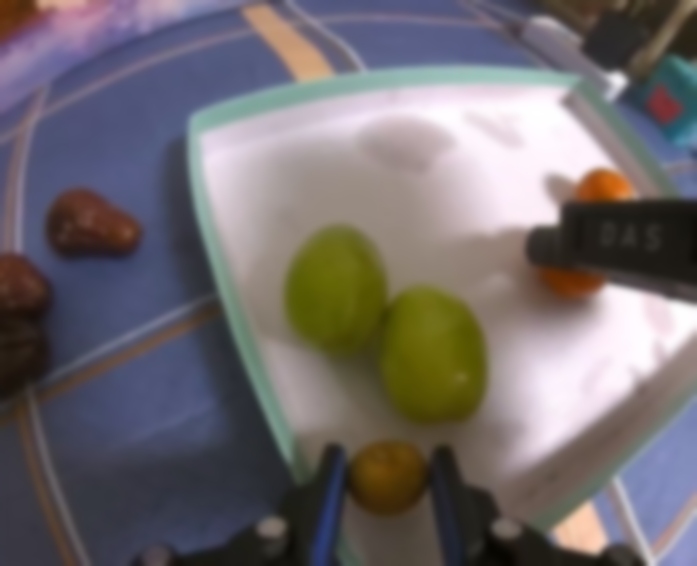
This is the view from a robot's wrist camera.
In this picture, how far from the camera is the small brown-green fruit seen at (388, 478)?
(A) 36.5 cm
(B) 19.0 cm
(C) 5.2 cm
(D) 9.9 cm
D
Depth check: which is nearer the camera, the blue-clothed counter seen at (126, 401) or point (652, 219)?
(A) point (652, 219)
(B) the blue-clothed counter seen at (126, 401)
A
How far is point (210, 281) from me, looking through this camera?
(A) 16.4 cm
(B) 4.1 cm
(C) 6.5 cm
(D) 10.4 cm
A
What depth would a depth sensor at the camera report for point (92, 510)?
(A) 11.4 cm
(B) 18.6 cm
A
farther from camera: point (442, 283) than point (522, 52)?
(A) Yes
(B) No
B
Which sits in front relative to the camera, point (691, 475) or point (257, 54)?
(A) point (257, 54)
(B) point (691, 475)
B
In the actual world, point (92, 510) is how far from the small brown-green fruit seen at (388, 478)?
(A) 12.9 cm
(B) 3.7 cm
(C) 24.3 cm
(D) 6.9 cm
A
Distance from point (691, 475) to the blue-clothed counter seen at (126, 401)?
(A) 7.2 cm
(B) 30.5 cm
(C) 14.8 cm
B
